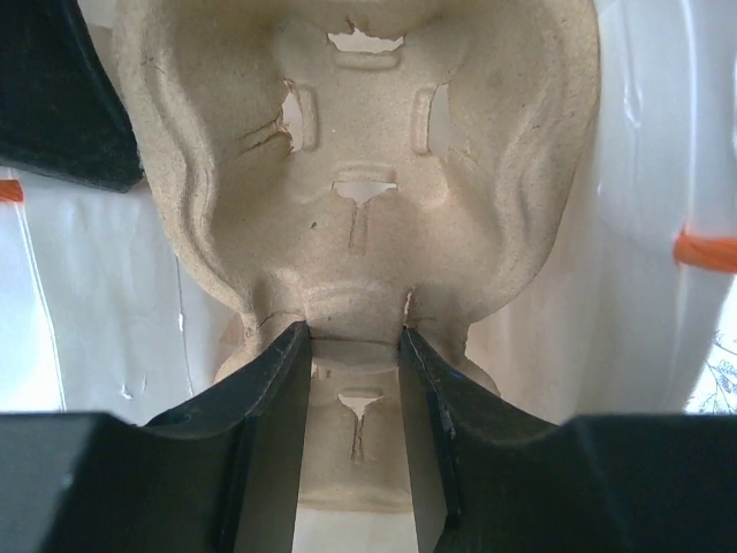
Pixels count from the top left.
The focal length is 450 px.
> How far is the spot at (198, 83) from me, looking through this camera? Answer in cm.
Approx. 10.8 centimeters
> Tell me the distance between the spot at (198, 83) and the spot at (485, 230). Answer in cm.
Approx. 8.3 centimeters
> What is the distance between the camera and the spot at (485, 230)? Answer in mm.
Approx. 127 millimeters
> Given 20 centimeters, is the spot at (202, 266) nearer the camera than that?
Yes
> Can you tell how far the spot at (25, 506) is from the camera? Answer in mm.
Approx. 29 millimeters
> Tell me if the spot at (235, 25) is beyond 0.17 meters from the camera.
No
